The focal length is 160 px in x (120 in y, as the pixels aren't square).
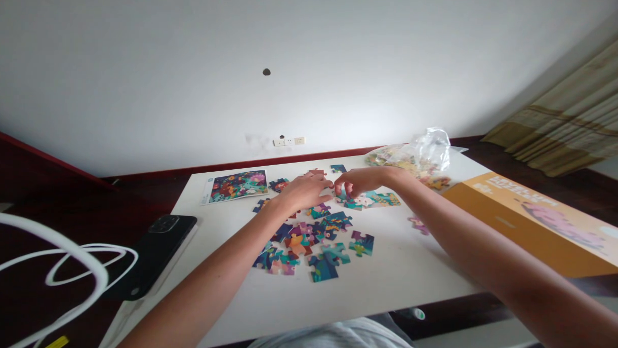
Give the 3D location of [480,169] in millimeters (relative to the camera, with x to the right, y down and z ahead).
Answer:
(514, -19, 483)

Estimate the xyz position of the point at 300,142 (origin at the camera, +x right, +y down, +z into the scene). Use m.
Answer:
(-0.075, -0.360, 1.368)

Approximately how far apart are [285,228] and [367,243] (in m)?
0.172

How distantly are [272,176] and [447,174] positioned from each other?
0.509m

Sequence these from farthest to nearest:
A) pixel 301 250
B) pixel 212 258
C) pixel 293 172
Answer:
pixel 293 172
pixel 301 250
pixel 212 258

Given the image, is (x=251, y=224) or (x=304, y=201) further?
(x=304, y=201)

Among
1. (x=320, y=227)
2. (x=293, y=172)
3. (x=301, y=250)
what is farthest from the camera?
(x=293, y=172)

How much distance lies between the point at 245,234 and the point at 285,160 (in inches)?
54.88

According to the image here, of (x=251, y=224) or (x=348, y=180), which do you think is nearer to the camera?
(x=251, y=224)

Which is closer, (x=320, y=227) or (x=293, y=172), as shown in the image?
(x=320, y=227)

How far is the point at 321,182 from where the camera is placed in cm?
35.8

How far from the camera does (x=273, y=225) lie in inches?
10.71

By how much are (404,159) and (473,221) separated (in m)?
0.279

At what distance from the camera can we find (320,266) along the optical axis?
28.8cm

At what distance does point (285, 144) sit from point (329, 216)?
44.02 inches

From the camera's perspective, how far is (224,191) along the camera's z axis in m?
0.437

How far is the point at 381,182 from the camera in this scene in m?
0.281

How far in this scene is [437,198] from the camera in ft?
0.840

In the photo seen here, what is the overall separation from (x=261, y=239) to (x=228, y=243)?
0.051m

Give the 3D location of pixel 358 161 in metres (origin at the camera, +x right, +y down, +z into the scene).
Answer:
(0.159, -0.054, 0.510)

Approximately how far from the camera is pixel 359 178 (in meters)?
0.313

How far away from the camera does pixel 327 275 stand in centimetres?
27.8

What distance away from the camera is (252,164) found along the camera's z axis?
1.510 metres
